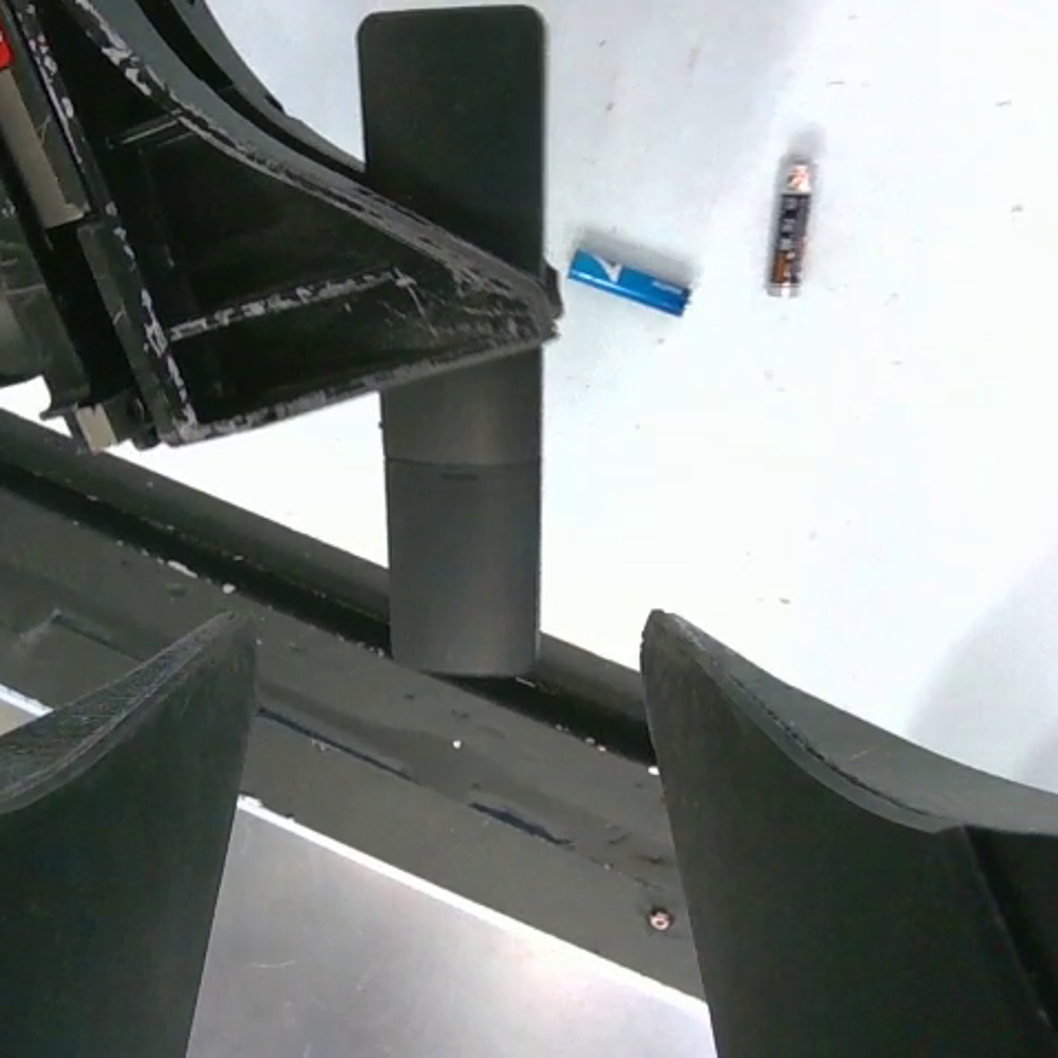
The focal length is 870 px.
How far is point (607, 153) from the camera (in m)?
0.295
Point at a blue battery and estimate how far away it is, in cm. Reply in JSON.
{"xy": [605, 273], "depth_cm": 30.2}
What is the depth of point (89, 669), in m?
0.447
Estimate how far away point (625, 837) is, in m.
0.401
